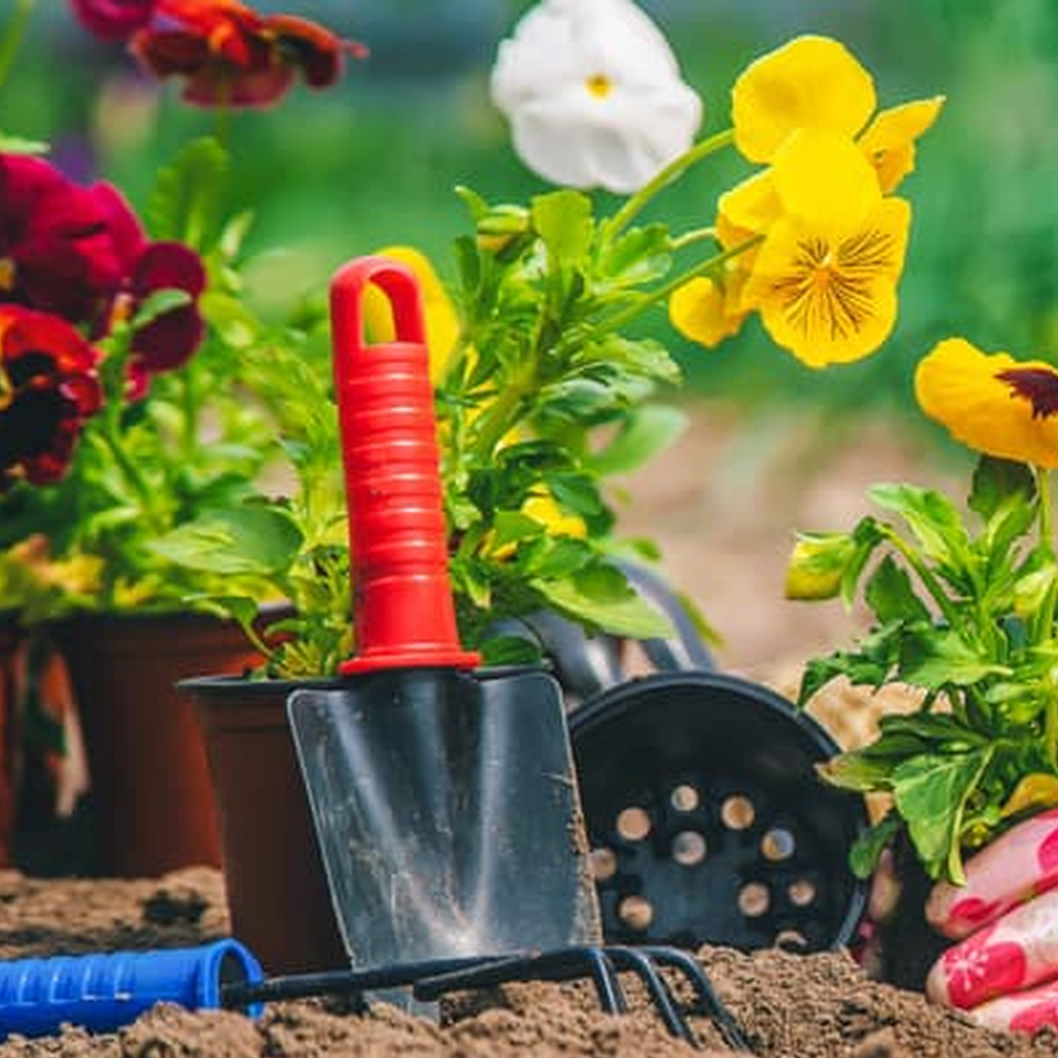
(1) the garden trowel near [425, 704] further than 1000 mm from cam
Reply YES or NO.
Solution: NO
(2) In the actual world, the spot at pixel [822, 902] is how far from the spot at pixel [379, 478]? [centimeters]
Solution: It's about 17.1 cm.
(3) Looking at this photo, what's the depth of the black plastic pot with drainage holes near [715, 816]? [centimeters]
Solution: About 87.1 cm.
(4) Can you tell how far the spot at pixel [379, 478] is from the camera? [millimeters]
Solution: It's roughly 802 mm from the lens.
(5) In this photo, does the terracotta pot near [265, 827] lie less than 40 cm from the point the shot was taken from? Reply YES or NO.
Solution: NO
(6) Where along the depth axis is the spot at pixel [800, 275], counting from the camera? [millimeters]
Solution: Maybe 817 mm.
